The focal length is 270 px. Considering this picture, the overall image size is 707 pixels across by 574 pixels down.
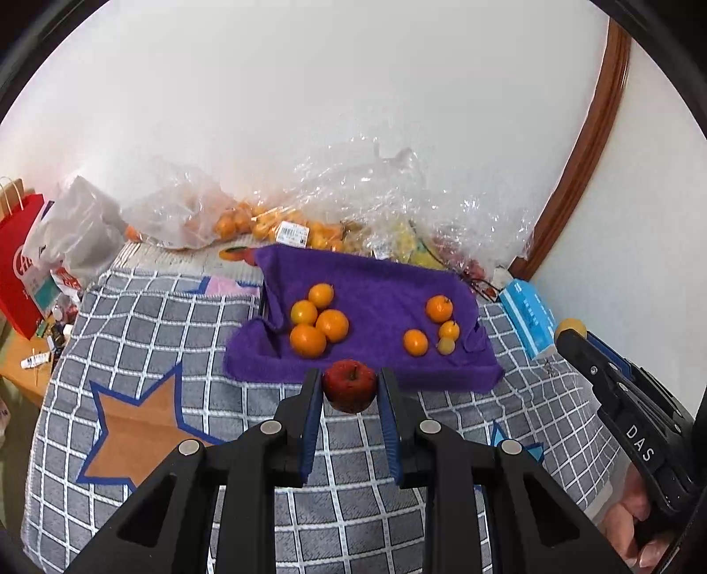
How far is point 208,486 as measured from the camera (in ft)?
0.186

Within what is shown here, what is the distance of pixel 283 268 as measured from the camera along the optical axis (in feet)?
1.304

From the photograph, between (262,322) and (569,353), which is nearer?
(569,353)

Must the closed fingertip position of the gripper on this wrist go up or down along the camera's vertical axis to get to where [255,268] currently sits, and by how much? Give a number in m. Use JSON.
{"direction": "up", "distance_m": 0.095}

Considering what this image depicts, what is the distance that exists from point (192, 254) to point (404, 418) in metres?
0.424

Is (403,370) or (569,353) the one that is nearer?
(569,353)

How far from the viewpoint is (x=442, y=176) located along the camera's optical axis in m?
0.504

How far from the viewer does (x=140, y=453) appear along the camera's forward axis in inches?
7.02

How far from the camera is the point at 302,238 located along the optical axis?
0.442 metres

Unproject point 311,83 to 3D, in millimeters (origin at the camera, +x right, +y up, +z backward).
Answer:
(-64, 379, -342)

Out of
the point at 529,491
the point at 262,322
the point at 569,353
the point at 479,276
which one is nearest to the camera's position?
the point at 529,491

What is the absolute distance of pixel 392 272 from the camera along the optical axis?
1.477 feet

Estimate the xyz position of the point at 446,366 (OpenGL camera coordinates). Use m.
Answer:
(0.138, -0.084, -0.361)

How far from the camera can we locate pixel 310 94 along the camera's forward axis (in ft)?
1.175

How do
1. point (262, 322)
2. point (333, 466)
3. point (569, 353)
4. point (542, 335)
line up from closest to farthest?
point (569, 353) → point (333, 466) → point (262, 322) → point (542, 335)

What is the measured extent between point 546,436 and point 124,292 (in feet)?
2.175

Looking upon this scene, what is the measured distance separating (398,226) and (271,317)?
28.1 centimetres

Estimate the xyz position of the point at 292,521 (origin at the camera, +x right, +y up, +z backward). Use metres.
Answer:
(-0.050, -0.191, -0.182)

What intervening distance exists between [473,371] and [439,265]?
9.19 inches

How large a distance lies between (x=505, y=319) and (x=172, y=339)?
547 millimetres

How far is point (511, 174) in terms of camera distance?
0.502 meters

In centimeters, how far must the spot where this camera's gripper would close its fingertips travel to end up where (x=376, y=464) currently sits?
17.6

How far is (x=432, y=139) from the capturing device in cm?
44.2

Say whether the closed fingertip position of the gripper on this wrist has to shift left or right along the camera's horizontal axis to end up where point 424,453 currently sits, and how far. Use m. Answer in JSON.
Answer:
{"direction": "right", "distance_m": 0.023}

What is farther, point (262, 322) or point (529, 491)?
point (262, 322)

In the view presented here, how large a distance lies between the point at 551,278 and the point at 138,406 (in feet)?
2.958

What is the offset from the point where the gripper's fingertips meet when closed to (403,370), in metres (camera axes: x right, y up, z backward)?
(0.062, -0.038, -0.170)
